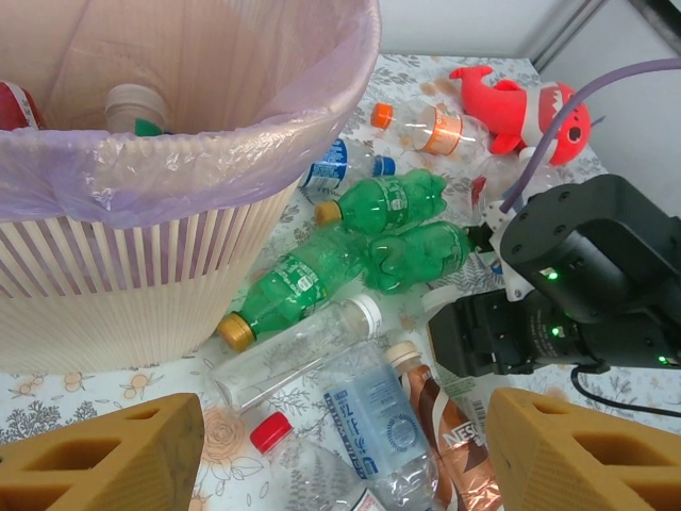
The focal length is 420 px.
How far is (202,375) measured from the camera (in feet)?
1.167

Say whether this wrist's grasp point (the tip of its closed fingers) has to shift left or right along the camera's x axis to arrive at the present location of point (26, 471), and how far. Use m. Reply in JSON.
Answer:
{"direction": "left", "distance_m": 0.048}

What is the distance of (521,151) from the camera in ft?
2.006

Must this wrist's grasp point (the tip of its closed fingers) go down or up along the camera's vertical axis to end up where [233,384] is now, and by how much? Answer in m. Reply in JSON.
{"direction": "down", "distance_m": 0.057}

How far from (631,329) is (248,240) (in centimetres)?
21.9

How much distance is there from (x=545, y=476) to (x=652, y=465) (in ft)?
0.050

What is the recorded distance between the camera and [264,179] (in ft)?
0.382

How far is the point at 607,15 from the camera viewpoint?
2.619ft

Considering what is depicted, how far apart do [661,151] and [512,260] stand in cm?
75.9

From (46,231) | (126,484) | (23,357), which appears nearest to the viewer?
(126,484)

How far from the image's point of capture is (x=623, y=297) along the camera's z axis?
216 millimetres

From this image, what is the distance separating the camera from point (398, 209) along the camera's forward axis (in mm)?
448

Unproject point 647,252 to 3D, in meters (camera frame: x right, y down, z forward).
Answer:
(0.148, -0.001, 0.197)

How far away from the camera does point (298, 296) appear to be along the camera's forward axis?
0.359 meters

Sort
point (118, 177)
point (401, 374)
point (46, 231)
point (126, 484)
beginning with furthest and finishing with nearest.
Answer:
1. point (401, 374)
2. point (46, 231)
3. point (118, 177)
4. point (126, 484)

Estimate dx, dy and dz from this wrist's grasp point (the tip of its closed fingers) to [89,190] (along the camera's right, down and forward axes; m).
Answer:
(-0.057, -0.050, 0.000)

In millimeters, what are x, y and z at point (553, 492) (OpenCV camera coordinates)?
(35, 38, 66)

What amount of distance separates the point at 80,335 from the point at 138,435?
0.597 feet

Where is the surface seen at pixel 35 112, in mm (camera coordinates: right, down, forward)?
(-205, -98, 283)

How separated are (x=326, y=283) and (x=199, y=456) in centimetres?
29.0

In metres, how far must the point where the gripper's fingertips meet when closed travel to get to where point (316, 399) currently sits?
0.304

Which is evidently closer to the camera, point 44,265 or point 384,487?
point 44,265

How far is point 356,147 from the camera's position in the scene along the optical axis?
1.549 ft

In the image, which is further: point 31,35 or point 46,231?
point 31,35

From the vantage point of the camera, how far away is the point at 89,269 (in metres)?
0.146

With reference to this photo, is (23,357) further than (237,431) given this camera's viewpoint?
No

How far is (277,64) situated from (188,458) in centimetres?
21.8
